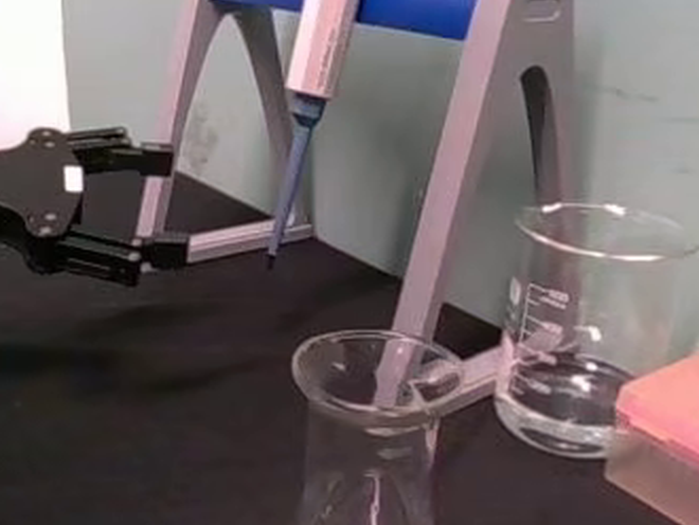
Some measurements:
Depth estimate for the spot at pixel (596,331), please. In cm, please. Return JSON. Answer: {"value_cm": 41.6}
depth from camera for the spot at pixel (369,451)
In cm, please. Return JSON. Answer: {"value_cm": 20.1}
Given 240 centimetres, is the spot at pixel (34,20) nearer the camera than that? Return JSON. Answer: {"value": true}
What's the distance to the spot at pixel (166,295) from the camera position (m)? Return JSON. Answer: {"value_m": 0.602}
